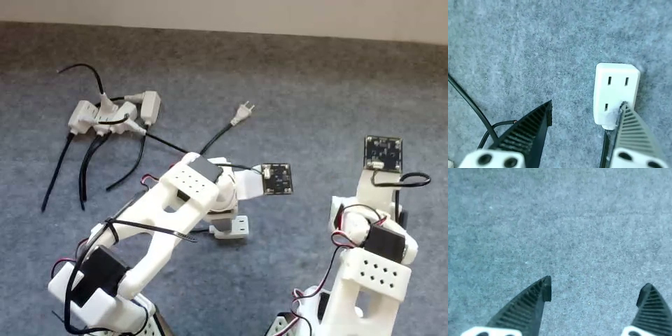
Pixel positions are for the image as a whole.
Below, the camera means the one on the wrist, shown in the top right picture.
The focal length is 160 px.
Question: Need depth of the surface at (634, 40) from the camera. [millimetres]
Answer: 122 mm

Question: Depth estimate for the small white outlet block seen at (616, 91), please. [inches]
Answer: 4.7 in

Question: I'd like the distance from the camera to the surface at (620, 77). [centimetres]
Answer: 11.7 cm

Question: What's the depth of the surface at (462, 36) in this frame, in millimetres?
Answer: 151 mm

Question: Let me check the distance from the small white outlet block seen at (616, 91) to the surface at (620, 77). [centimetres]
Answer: 1.1 cm

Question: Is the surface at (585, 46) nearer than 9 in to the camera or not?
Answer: Yep

